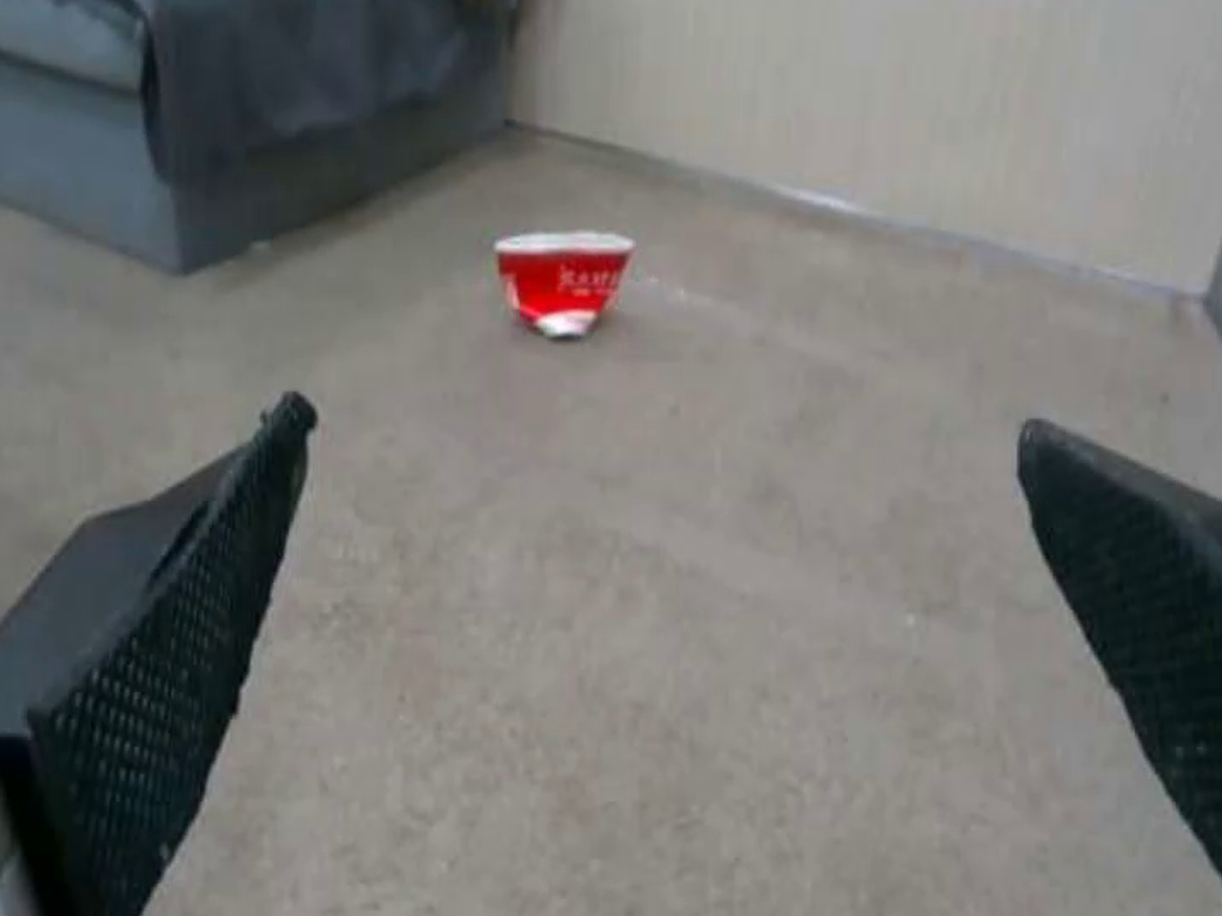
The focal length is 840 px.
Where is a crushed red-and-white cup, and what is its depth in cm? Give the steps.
Location: (559, 277)
Endpoints: (505, 285), (619, 285)
Apparent span = 619 - 505 = 114 px
Real span ≈ 13.4 cm
Distance = focal length × real span / apparent span = 840 × 13.4 / 114 = 98.7 cm
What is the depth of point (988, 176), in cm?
130.3
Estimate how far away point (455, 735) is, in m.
0.54
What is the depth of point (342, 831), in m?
0.49
